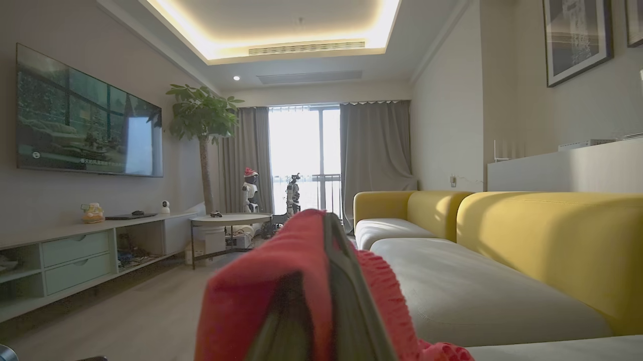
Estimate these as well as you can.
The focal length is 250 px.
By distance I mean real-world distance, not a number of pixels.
[request] Any idea how far the spot at (x=90, y=150) is from the spot at (x=277, y=80)? Tell me briefly.
[reply] Roughly 2.69 metres in a straight line.
[request] Need the closer of the spot at (x=427, y=307) and the spot at (x=374, y=80) to the camera. Answer in a sentence.
[reply] The spot at (x=427, y=307) is the nearer one.
[request] In this picture, how far from the camera is the spot at (x=144, y=249)? Tell me briefly.
[reply] Roughly 2.07 metres from the viewpoint.
[request] Estimate depth: the spot at (x=235, y=235). Answer in a sentence.
[reply] I'd estimate 2.98 metres.
[request] Need depth of the spot at (x=277, y=80) from the camera. Answer in a sentence.
[reply] I'd say 3.91 metres.
[request] What's the depth to the spot at (x=90, y=150)? Tell me briefly.
[reply] Roughly 1.82 metres.
[request] What's the range from the camera to the spot at (x=254, y=109)? Tell me briefly.
[reply] 4.07 metres from the camera.
